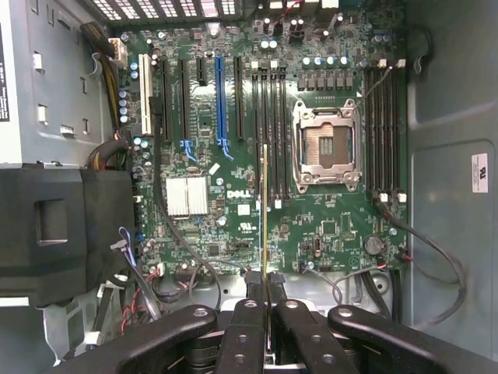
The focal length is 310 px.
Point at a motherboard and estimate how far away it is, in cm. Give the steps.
Location: (291, 93)
Edge pixels: (133, 141), (405, 137)
Apparent span = sqrt((405 - 133)^2 + (141 - 137)^2) = 272 px
Real span ≈ 30.6 cm
Distance = focal length * real span / apparent span = 310 * 30.6 / 272 = 34.9 cm
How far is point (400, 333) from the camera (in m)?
0.087
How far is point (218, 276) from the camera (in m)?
0.344
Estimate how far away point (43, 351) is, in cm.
31.3
